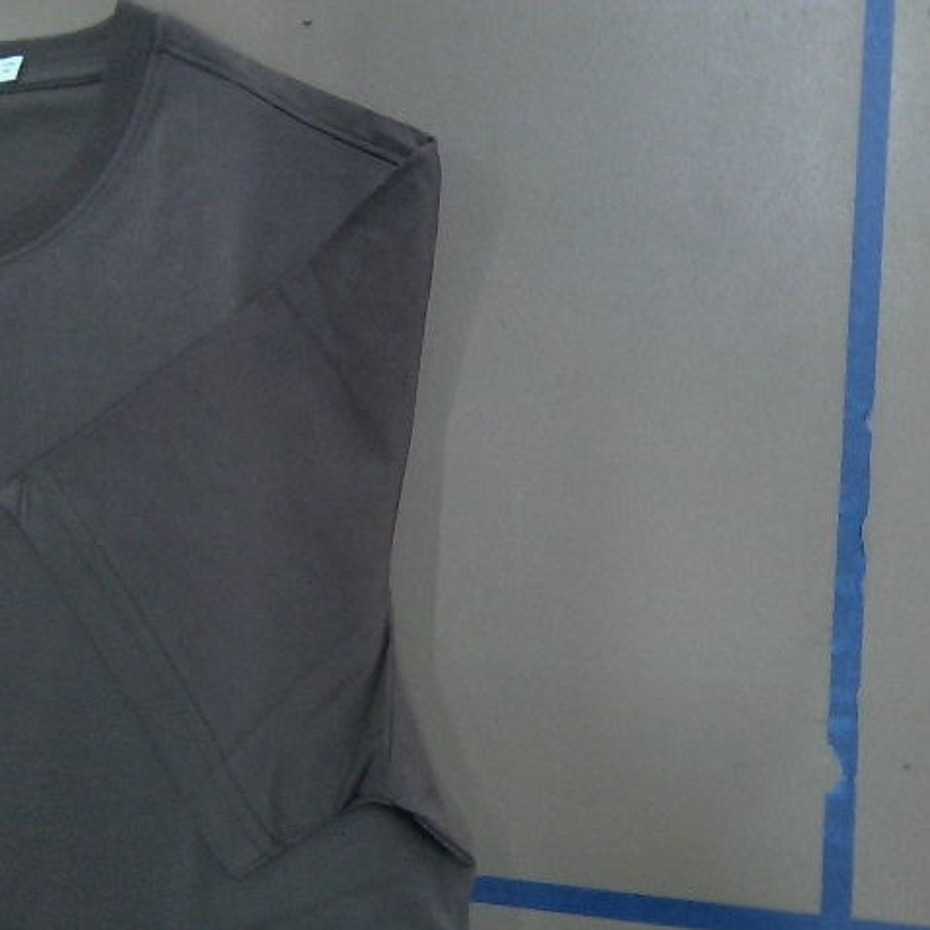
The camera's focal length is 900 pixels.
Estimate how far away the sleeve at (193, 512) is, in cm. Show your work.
Actual size ≈ 15.3 cm
Opposite edges: (13, 521), (396, 504)
Size in pixels = √((396 - 13)² + (521 - 504)²) = 383 px
Depth = focal length · actual size / size in pixels = 900 · 15.3 / 383 = 36.0 cm
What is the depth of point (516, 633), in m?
0.33
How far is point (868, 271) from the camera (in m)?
0.32
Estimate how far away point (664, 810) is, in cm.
31.4
